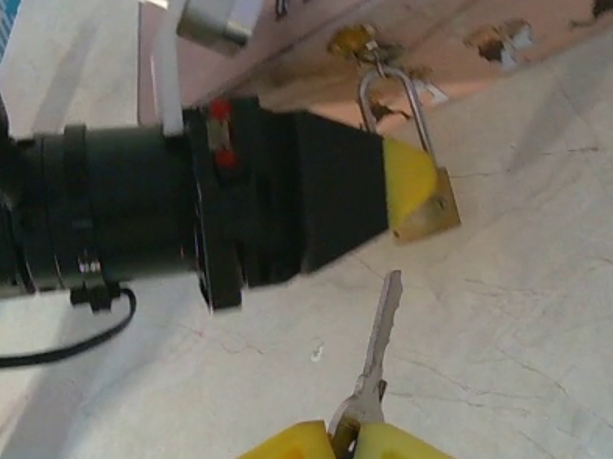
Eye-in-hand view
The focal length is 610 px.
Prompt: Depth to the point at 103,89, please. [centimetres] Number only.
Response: 50.6

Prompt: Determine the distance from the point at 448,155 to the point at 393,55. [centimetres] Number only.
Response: 6.1

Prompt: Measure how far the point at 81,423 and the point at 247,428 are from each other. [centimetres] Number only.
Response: 15.7

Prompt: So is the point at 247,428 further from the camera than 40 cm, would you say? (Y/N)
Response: N

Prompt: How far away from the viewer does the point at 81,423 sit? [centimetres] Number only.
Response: 42.1

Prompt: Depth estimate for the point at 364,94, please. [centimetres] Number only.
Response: 24.4

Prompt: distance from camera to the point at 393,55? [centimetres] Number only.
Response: 24.5

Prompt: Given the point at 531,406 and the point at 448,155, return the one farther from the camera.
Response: point at 448,155

